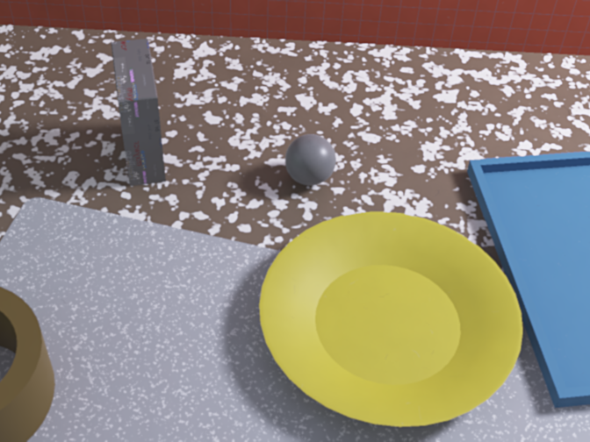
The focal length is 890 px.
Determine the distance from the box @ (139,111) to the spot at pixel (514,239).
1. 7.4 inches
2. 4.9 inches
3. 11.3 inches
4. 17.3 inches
3. 11.3 inches

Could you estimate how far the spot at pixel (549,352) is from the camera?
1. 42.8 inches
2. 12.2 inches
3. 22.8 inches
3. 22.8 inches

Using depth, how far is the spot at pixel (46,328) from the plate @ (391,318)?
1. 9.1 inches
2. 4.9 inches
1. 9.1 inches

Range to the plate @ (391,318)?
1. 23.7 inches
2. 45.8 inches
1. 23.7 inches

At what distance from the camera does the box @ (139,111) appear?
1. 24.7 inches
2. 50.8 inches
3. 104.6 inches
1. 24.7 inches

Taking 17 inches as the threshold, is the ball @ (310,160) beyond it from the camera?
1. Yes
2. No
1. Yes

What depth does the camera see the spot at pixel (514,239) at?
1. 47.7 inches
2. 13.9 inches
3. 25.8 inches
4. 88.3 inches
3. 25.8 inches

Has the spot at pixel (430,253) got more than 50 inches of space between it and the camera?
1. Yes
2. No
2. No

